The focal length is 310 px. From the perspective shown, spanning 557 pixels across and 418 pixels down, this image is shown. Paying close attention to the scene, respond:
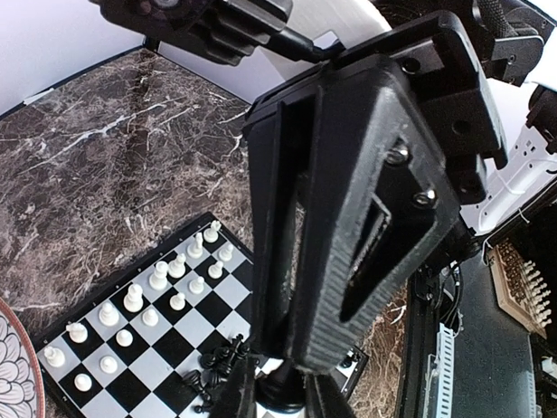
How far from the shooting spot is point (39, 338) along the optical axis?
0.21 m

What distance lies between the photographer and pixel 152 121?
0.47 metres

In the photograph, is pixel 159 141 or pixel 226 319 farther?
pixel 159 141

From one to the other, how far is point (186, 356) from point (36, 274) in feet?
0.60

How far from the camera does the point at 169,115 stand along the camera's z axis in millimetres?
496

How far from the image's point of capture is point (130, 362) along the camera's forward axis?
0.793 ft

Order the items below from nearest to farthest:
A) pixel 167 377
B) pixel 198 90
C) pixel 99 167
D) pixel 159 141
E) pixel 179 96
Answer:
pixel 167 377 → pixel 99 167 → pixel 159 141 → pixel 179 96 → pixel 198 90

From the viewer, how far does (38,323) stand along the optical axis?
0.23 metres

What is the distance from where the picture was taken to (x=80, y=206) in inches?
12.80

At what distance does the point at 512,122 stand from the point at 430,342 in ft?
1.54

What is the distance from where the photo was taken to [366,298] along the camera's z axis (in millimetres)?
83

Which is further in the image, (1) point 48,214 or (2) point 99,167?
(2) point 99,167

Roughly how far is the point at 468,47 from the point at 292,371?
10.8cm

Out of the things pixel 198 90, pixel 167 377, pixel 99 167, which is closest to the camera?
pixel 167 377

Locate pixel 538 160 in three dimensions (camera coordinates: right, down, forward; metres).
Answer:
(0.338, -0.062, 0.302)

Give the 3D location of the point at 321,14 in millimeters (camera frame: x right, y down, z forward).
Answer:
(16, -70, 96)

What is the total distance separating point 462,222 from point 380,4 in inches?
16.86

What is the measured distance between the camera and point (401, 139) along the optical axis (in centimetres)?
8.2

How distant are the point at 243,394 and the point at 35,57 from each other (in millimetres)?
564

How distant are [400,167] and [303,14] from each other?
0.07 m

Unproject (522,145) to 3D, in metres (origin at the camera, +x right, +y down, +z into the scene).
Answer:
(0.329, -0.085, 0.324)

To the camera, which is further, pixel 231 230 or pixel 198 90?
pixel 198 90

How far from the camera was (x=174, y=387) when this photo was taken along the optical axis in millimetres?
246
